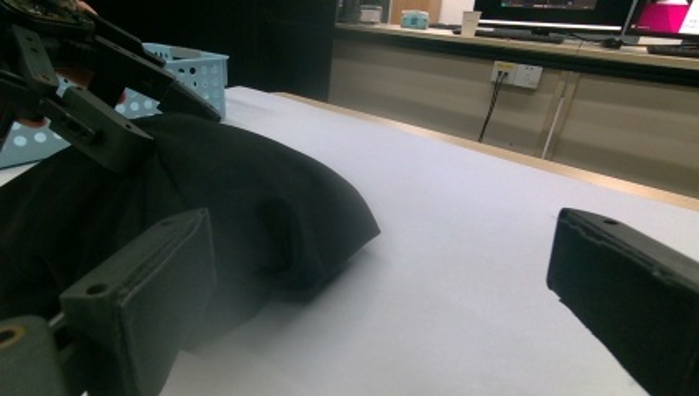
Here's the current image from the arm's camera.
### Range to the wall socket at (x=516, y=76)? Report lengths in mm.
1328 millimetres

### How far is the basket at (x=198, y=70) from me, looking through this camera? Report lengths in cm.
43.7 centimetres

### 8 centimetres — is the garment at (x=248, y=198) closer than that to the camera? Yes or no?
no

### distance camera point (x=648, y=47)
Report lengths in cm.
128.5 centimetres

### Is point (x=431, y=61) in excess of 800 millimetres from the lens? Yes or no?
yes

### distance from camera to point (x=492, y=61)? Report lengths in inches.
54.1 inches

